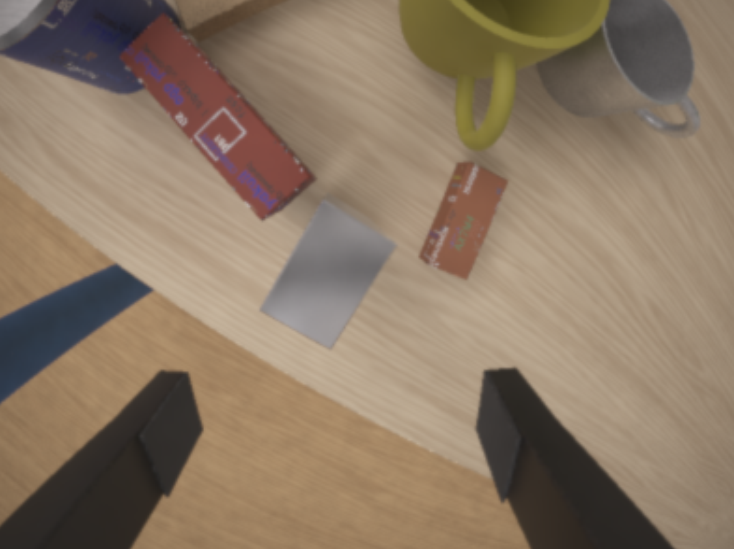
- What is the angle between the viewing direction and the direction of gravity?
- 14 deg.
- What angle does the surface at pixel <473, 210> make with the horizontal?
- 0 deg.
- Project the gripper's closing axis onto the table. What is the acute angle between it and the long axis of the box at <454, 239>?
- 67 deg.
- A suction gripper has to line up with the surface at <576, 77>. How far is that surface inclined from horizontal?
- 90 deg.
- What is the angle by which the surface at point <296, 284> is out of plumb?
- 90 deg.
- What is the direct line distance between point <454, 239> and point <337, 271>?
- 10.2 cm.
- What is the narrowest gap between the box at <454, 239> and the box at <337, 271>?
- 3.5 cm.
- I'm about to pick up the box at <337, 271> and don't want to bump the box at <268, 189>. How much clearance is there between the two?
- 1.0 cm.
